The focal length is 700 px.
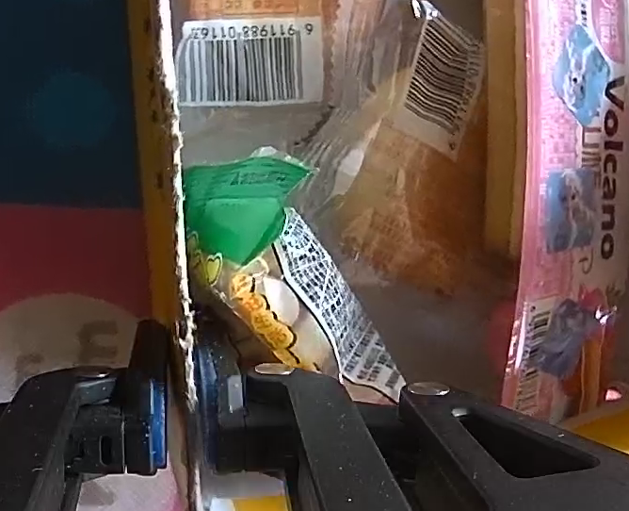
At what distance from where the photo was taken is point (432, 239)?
0.565 ft

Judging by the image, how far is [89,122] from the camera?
0.606 feet

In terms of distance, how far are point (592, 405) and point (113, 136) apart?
0.500ft

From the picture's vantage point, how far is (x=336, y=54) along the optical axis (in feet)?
0.54

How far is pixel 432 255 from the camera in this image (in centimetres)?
17.3

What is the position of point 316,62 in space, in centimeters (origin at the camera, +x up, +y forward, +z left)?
(4.6, 16.4, -0.1)

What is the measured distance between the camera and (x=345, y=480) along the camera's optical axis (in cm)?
7.5

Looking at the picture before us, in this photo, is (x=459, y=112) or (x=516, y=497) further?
(x=459, y=112)

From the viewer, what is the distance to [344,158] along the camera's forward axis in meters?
0.17

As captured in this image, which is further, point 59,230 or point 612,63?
point 59,230

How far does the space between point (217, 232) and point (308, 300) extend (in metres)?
0.02

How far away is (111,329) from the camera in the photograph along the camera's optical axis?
0.623ft

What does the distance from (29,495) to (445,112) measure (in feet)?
0.44

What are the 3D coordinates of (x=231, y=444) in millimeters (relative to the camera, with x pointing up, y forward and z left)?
(-29, 103, 12)

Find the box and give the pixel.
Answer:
[164,74]

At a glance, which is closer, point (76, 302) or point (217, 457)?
point (217, 457)

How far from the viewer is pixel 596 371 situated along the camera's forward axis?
17.7 cm
